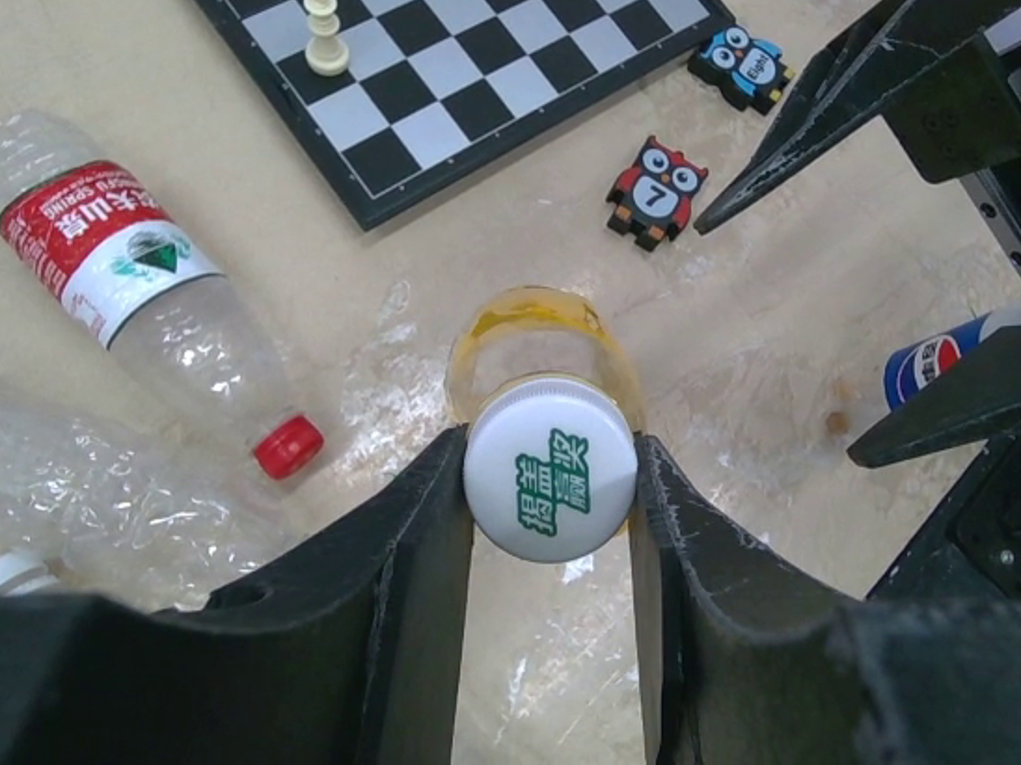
The orange-yellow bottle near (x=544, y=384) needs to end up where the red cap near (x=287, y=449) is; how far left/right, up/down and forward/back should it go by the camera's axes? I need it in centimetres. No need to be exact.
=> left: 14 centimeters / down: 5 centimeters / forward: 23 centimeters
Quick one: the white cap near (x=552, y=458) narrower than 1.4 centimeters? True or false?
=> false
Locate the red cap near (x=287, y=449) first; is the white cap near (x=552, y=458) on its left or right side in the image?
=> right
is a 1 centimeter opening between the fingers wide enough for the red cap near (x=287, y=449)? True or false?
=> false
Tell me whether the white cap near (x=552, y=458) has to head closer to the camera or farther from the camera to reach the red cap near (x=287, y=449).
=> farther
